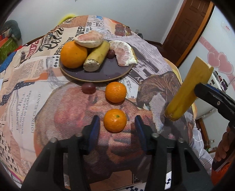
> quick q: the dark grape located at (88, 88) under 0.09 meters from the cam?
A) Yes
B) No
B) No
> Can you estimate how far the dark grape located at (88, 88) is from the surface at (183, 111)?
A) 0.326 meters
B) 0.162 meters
B) 0.162 meters
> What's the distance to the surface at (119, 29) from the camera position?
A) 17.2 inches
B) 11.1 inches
A) 17.2 inches
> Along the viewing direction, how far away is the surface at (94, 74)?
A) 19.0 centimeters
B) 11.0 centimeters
A) 19.0 centimeters
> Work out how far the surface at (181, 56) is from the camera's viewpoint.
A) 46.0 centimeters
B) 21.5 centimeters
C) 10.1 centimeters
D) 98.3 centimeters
D) 98.3 centimeters
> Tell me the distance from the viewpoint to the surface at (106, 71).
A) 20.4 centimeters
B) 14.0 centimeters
A) 20.4 centimeters
